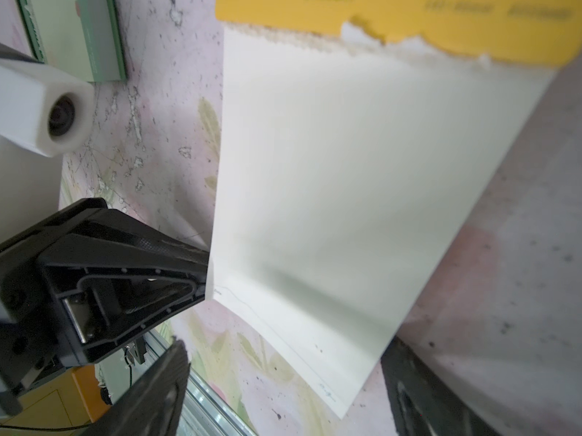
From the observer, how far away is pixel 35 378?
0.119 meters

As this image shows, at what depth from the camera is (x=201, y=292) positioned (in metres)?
0.143

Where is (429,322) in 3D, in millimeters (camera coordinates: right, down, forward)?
(47, 34, 87)

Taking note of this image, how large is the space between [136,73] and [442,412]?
211 millimetres

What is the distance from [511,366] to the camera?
75 mm

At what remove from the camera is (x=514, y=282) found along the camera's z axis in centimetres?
6.9

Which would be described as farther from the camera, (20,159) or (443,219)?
(20,159)

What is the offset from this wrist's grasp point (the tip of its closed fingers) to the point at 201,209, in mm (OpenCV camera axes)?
(-54, -54, 56)

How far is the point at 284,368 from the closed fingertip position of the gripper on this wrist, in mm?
61

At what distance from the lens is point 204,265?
0.457 feet

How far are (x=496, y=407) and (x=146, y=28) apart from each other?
221 millimetres

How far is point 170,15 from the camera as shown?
0.118 m

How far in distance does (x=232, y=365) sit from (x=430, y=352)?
0.485 feet

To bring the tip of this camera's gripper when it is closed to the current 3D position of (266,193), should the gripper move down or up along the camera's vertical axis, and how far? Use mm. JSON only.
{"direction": "up", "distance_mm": 59}

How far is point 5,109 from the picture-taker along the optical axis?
0.297 ft

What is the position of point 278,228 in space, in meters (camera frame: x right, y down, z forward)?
(-0.005, 0.004, 0.106)

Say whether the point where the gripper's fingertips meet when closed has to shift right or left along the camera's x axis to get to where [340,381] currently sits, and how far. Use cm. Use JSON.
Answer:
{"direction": "right", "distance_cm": 2.6}

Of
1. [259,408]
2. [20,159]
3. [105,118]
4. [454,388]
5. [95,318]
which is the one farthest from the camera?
[105,118]

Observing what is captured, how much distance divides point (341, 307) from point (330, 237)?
2.8 centimetres

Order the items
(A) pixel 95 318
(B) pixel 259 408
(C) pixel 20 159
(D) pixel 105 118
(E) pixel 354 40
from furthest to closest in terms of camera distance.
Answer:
(D) pixel 105 118, (B) pixel 259 408, (A) pixel 95 318, (C) pixel 20 159, (E) pixel 354 40

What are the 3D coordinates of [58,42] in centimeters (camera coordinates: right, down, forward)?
(-17.9, -12.6, 17.9)

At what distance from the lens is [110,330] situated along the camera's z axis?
5.29 inches

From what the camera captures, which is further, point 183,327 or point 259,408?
point 183,327

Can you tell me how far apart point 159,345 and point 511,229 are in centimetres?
33.7

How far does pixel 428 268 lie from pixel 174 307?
13.5cm

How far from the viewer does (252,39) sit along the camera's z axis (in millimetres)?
91
